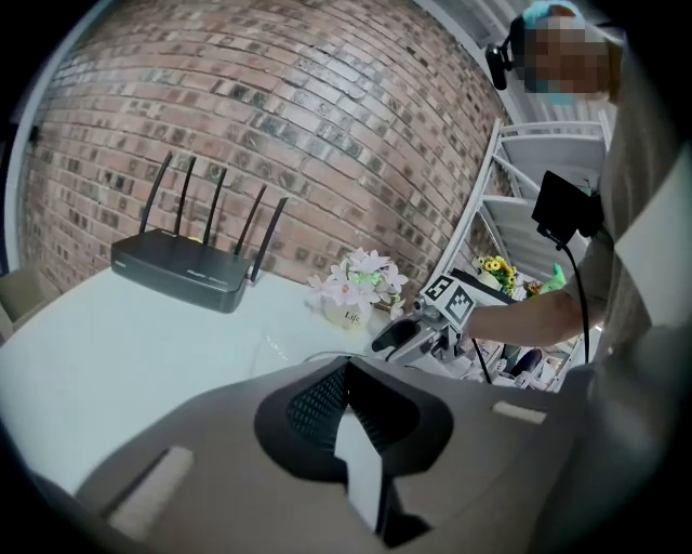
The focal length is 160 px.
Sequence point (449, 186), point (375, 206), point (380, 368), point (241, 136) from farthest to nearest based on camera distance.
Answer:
point (449, 186) > point (375, 206) > point (241, 136) > point (380, 368)

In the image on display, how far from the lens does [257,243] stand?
1.456ft

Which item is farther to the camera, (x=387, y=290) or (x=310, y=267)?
(x=310, y=267)

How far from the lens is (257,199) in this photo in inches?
13.59

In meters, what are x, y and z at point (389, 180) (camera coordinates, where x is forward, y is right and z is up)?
(0.500, 0.155, 0.323)

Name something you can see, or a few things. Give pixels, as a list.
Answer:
- pale strip [363,471]

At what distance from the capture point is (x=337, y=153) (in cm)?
42.0

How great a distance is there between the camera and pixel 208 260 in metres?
0.269

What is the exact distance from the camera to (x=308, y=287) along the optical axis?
0.533 m

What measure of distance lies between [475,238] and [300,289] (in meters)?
0.935

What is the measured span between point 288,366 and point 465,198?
3.074 ft

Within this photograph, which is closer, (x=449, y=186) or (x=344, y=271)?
(x=344, y=271)

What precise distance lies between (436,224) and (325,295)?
58.3 centimetres

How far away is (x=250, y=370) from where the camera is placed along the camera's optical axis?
0.571 feet

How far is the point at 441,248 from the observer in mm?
687

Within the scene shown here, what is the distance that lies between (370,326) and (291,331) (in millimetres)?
263

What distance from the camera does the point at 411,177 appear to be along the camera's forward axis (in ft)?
1.705

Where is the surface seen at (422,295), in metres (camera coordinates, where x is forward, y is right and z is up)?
(0.307, 0.156, -0.043)
